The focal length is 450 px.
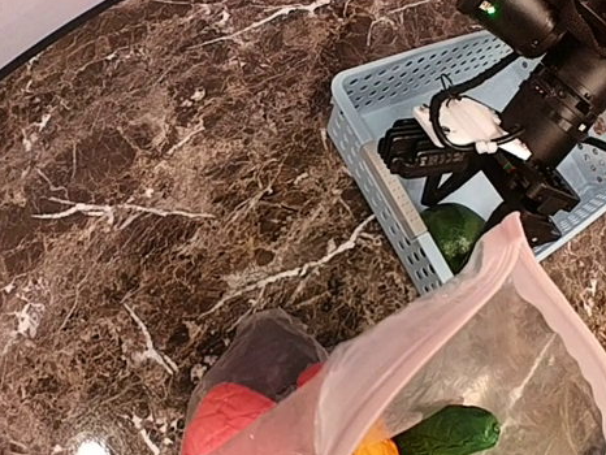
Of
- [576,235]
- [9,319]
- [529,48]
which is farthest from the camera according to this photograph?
[576,235]

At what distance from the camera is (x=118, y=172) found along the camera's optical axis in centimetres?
38.0

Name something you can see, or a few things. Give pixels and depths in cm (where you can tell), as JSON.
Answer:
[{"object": "green vegetable", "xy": [451, 434]}, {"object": "dark eggplant", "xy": [265, 352], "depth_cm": 34.2}]

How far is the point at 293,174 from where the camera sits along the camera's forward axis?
0.403 metres

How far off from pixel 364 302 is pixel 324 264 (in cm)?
4.8

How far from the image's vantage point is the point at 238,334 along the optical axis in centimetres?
35.5

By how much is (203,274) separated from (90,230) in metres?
0.110

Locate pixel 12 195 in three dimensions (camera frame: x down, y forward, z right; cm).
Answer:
(-3.2, 35.9, -27.3)

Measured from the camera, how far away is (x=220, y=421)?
22.5cm

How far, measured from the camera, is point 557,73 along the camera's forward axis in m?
0.245

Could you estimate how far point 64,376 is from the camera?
0.323 meters

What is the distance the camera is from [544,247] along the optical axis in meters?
0.331

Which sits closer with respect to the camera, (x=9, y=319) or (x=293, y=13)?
(x=9, y=319)

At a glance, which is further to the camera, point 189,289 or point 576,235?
point 576,235

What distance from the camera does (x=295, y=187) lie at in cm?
40.0

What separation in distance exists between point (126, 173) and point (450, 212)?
0.930ft

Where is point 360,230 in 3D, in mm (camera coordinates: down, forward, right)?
(3, 398, 52)

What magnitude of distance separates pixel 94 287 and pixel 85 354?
0.057m
